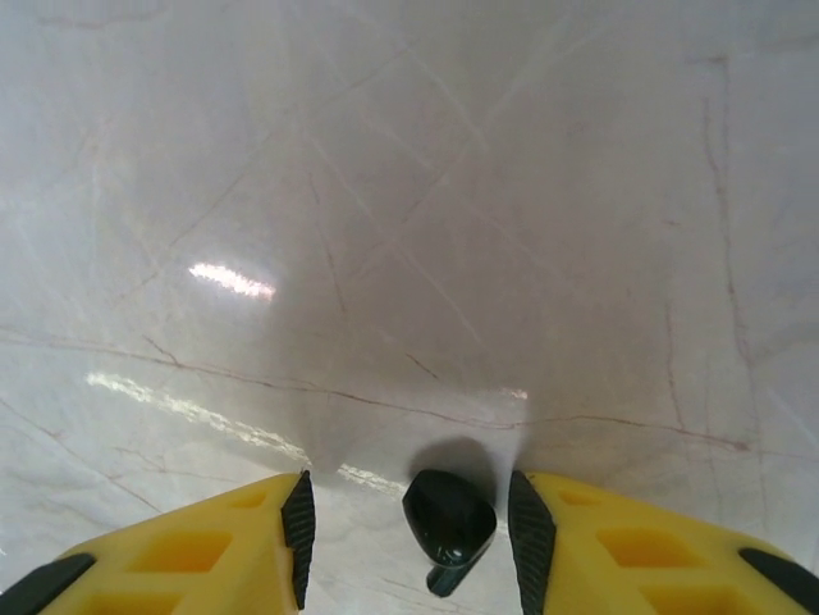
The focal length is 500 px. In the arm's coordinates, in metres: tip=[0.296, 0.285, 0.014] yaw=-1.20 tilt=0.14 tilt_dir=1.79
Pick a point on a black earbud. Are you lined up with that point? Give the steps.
Black earbud: at (453, 522)
Going straight down, the gripper lands at: (411, 499)
Offset right in the image ≈ 0.008 m
Offset up in the image ≈ 0.002 m
Image right, in the arm's axes = (cos(yaw), sin(yaw)) = (cos(-1.20), sin(-1.20)) = (0.362, -0.932)
Image up, in the arm's axes = (-sin(yaw), cos(yaw)) = (0.932, 0.362)
Move = offset right × image right + offset up × image up = 0.008 × (0.362, -0.932) + 0.002 × (0.932, 0.362) = (0.005, -0.007) m
Goal = tip + move = (0.296, 0.285) + (0.005, -0.007) = (0.301, 0.278) m
Distance to move = √(0.005² + (-0.007)²) = 0.009 m
Lined up (within 0.02 m)? 0.009 < 0.02, so yes
